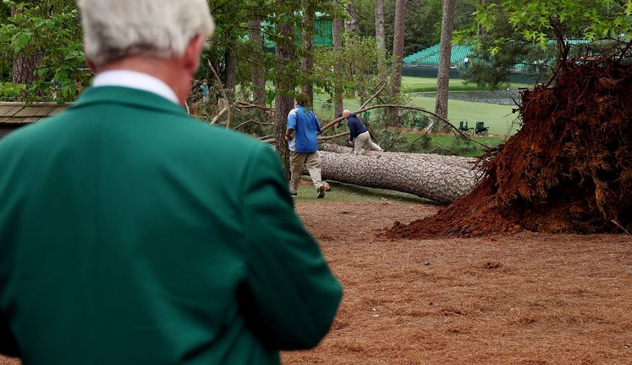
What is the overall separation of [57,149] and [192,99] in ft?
73.3

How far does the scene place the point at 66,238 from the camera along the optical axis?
6.48 feet

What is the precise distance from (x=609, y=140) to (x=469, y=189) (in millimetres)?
4269

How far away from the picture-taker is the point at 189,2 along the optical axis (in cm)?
205

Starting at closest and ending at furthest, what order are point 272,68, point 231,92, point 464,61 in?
1. point 272,68
2. point 231,92
3. point 464,61

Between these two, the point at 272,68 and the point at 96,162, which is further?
the point at 272,68

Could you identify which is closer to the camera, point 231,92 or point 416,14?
point 231,92

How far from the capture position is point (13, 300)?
2077 millimetres

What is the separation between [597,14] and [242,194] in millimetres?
8289

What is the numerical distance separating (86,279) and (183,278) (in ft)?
0.61

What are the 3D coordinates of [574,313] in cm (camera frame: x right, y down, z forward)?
(201, 102, 766)

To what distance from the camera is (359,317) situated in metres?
7.79

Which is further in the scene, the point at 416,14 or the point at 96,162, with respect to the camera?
the point at 416,14

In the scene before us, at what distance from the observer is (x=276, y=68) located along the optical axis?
43.4ft

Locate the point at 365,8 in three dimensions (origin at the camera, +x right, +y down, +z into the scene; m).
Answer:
(3.09, -10.76, 61.24)

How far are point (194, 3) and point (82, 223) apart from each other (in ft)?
1.63

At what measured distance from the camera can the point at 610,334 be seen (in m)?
7.01

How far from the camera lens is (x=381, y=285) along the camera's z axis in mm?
8945

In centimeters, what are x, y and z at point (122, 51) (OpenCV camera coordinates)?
(-39, -26, 203)

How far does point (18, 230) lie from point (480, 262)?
8.22 metres

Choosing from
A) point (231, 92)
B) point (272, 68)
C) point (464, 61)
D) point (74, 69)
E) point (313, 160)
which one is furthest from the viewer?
point (464, 61)

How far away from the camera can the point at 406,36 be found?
6630 centimetres

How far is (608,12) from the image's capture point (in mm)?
10748
